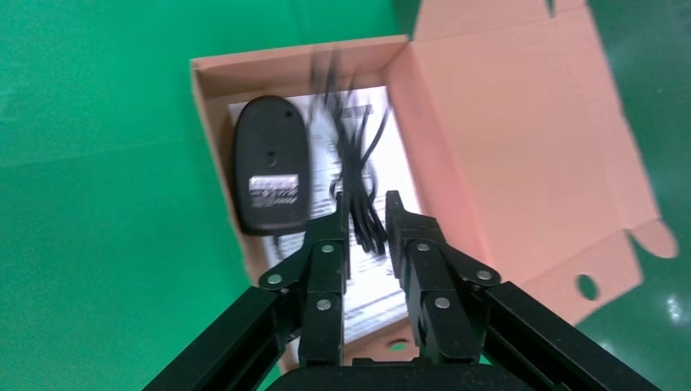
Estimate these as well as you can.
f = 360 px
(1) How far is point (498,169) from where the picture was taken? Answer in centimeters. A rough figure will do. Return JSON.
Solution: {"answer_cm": 31}
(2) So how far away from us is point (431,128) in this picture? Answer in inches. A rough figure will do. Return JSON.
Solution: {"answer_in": 12}
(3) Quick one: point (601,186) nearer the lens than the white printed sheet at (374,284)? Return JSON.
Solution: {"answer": false}
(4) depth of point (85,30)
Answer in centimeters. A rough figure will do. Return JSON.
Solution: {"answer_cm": 25}
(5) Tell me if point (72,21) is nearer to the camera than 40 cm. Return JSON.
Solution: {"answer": true}
